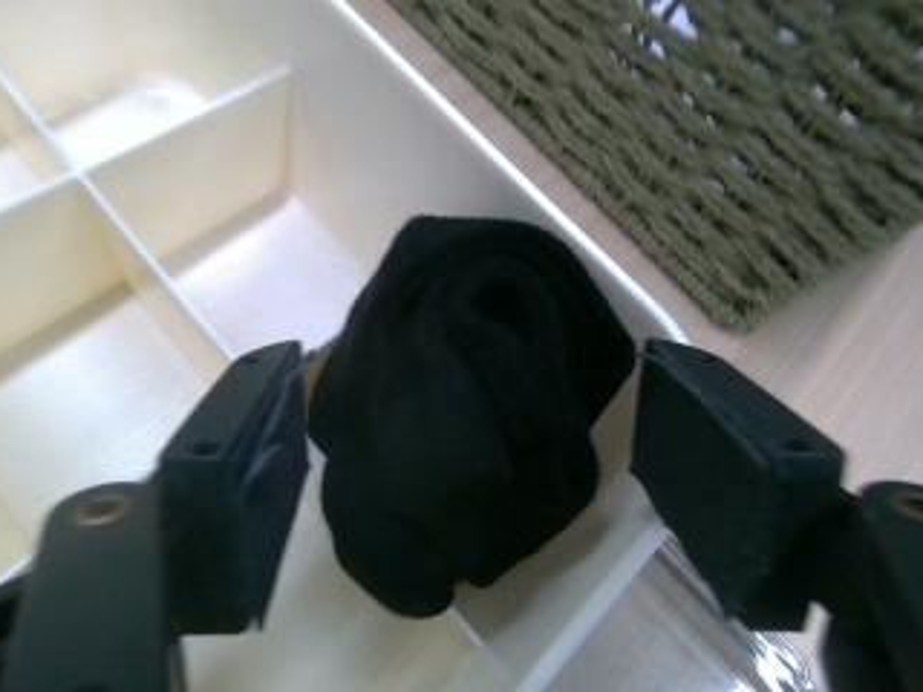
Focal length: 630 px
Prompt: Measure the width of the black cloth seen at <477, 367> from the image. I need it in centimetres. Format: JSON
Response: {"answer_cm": 5.2}

